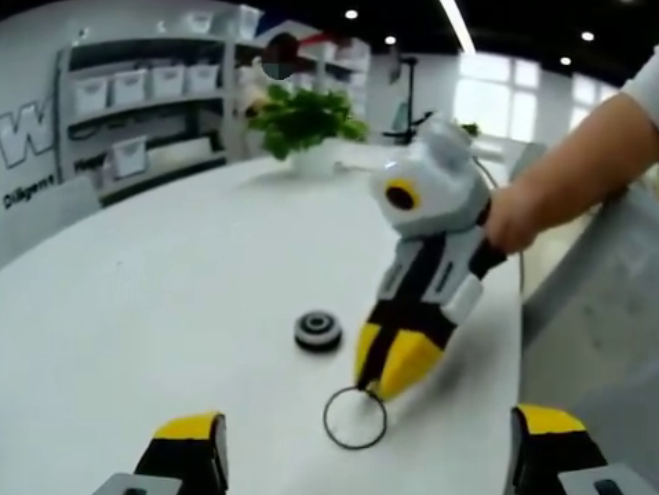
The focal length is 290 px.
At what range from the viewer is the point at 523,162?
94.0 cm

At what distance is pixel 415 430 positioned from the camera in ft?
0.56

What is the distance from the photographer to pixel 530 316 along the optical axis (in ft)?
0.95

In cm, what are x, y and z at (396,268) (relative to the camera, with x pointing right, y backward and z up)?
(5.5, -23.7, -1.7)

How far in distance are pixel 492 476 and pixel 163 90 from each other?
2595 mm

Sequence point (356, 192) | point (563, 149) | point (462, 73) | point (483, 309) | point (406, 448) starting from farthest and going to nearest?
1. point (462, 73)
2. point (356, 192)
3. point (483, 309)
4. point (563, 149)
5. point (406, 448)

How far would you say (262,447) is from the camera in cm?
16.3

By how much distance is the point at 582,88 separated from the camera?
2.88 metres

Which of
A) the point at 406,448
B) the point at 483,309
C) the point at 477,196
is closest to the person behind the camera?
the point at 406,448

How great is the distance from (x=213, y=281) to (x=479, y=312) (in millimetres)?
329

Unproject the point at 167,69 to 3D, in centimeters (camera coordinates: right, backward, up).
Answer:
(-129.4, -171.9, 140.5)

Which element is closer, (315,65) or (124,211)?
(124,211)

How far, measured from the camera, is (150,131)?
220.8 cm

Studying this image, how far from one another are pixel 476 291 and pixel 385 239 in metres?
0.30

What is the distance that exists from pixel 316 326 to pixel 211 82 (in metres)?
2.60

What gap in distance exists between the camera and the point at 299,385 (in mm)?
215

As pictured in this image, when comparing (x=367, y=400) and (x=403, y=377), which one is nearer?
(x=403, y=377)

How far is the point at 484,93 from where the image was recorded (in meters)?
3.81

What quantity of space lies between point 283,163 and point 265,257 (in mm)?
947

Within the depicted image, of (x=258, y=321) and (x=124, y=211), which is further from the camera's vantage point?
(x=124, y=211)

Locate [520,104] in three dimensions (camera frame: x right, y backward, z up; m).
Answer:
(2.928, -3.570, 2.431)

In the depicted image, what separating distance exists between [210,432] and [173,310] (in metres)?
0.27

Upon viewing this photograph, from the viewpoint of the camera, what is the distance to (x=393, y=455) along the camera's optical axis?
15.4cm
